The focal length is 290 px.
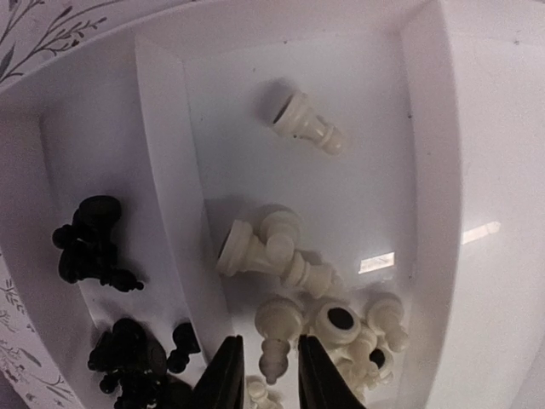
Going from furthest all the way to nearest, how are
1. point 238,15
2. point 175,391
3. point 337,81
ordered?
point 175,391, point 337,81, point 238,15

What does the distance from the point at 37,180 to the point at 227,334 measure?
0.108m

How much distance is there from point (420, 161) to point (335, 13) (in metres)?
0.056

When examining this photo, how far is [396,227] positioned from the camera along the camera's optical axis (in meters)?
0.100

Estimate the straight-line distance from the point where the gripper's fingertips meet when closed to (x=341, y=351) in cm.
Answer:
3.1

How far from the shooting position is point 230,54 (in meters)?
0.091

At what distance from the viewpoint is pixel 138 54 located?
64 mm

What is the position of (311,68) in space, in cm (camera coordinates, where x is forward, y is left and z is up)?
(9.0, -1.4, 4.4)

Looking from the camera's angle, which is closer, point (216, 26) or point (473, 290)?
point (216, 26)

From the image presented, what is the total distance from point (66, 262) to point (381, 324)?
0.433 feet

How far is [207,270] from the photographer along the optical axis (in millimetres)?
99

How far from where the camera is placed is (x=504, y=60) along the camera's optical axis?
81 mm

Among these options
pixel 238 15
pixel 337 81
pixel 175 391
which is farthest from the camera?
pixel 175 391

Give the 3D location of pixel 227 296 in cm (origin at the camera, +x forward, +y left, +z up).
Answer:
(11.2, 1.7, -3.8)

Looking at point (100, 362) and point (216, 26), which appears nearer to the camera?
point (216, 26)

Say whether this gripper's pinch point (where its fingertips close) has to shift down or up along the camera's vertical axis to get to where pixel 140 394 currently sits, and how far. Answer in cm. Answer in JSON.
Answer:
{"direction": "down", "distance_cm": 4.8}

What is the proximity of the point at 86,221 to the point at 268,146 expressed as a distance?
73 millimetres

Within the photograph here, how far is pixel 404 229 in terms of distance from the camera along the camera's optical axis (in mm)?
100

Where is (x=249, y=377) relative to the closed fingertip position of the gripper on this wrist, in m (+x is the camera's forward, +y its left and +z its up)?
(0.029, 0.011, -0.033)

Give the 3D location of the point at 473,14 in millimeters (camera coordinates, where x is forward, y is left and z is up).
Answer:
(79, -80, 74)

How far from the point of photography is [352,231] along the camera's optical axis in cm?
10.2

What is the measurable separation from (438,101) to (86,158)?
13.0 cm

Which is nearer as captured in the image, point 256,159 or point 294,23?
point 294,23

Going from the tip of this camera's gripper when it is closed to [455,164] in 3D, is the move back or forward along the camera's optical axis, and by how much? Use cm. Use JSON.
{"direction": "back", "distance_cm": 2.7}

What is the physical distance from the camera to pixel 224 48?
8.8 centimetres

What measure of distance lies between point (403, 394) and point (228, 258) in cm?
11.8

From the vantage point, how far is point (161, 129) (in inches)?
2.99
